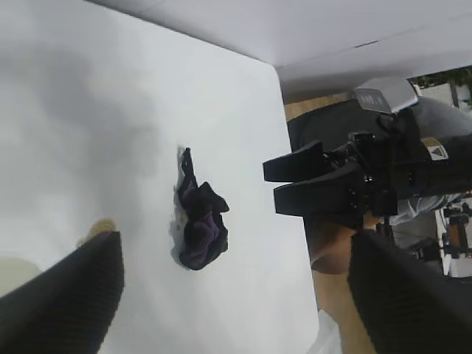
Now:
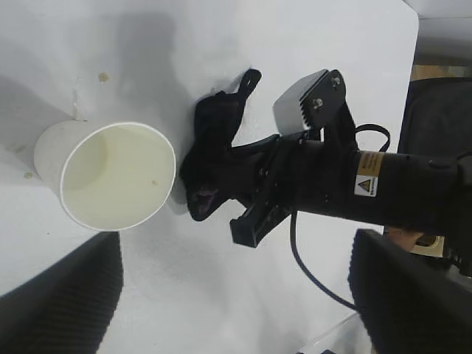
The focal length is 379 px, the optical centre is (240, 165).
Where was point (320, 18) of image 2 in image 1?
[181, 92]
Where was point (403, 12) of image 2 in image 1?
[259, 67]
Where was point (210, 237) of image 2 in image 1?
[128, 333]
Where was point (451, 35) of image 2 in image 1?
[307, 75]
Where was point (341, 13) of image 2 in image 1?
[201, 83]
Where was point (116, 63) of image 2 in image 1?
out of view
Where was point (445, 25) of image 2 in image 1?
[298, 68]
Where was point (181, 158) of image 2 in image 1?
hidden
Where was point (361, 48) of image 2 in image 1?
[229, 107]
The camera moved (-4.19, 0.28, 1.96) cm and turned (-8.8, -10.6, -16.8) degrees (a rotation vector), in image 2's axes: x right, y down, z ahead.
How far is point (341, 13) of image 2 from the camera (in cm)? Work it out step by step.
Same point in image 1: (201, 83)
Lens distortion: small
Corrected for the turn = (201, 83) rotated by (8.8, 10.6, 16.8) degrees = (306, 22)
Shift in x = 306 − 341 = -35 px
Pixels from centre = 306 − 240 = 66 px
Depth = (focal length × move right − pixels from centre × move ahead) ÷ shift = (379 × (-4.19) − 66 × 1.96) ÷ (-35) = (-1588.01 − 129.36) ÷ (-35) = -1717.37 ÷ (-35) = 49.1 cm
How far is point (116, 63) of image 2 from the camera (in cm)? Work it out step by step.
Same point in image 1: out of view, so can't triangulate
Depth ≈ 28.8 cm
